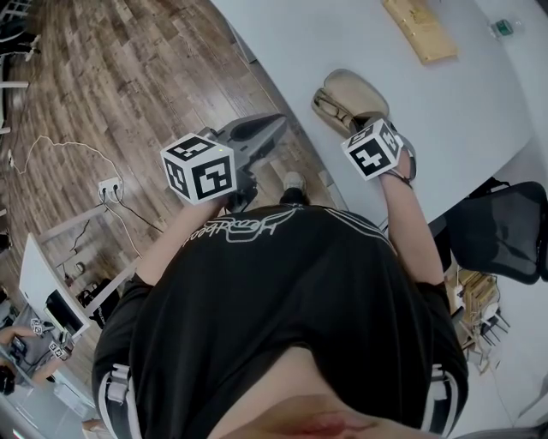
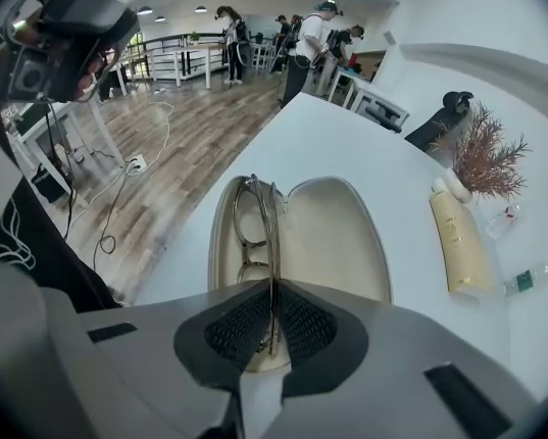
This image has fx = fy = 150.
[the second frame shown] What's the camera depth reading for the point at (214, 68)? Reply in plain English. The depth is 2544 mm.
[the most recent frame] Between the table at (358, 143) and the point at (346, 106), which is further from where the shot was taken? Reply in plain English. The point at (346, 106), I'd say.
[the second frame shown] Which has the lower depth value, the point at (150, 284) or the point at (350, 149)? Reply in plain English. Going with the point at (150, 284).
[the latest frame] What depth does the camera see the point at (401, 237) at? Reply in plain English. The camera is 203 mm from the point at (401, 237).
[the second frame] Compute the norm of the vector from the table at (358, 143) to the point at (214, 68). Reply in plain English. I get 4348 mm.
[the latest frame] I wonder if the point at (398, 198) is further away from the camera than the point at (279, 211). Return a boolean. True
